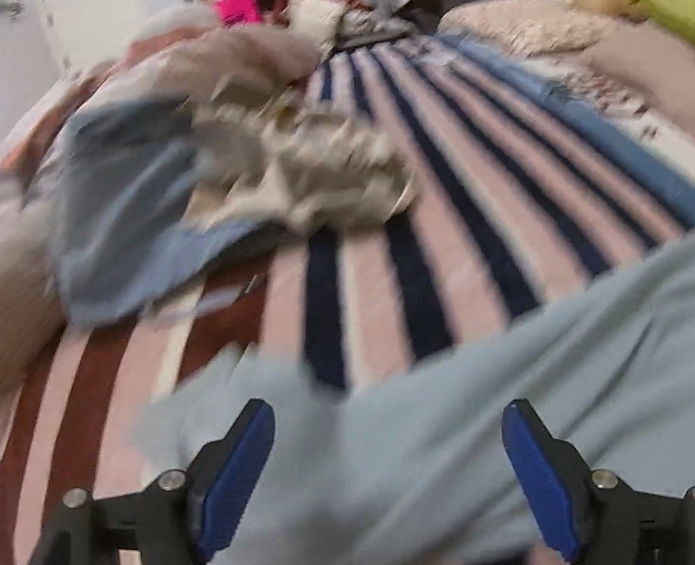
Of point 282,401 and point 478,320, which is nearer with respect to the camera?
point 282,401

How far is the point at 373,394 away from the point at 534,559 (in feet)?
0.419

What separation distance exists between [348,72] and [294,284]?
30.45 inches

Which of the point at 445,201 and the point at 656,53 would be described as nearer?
the point at 445,201

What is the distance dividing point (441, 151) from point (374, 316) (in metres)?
0.267

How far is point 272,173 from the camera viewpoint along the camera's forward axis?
364mm

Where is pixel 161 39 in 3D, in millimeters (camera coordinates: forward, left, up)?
(584, 399, 503)

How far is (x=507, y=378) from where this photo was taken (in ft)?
0.630

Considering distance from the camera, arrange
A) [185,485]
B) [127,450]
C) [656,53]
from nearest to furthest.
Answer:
[185,485]
[127,450]
[656,53]

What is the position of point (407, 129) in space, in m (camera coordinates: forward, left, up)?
(0.508, -0.083, 0.224)

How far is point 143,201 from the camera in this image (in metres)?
0.334

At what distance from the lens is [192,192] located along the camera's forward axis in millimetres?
356

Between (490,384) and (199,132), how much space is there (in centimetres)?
35.8

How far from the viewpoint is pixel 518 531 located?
0.437 ft

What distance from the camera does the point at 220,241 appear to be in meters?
0.339

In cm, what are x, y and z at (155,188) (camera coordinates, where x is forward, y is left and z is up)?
(34.1, 19.8, 9.7)

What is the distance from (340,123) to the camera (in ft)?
1.231

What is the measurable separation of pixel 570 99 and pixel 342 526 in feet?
2.124

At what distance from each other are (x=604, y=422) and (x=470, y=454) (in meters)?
0.079

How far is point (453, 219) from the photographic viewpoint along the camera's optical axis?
32.3cm

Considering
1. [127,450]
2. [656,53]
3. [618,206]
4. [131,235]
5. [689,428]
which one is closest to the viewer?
[689,428]

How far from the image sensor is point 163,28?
0.595 m
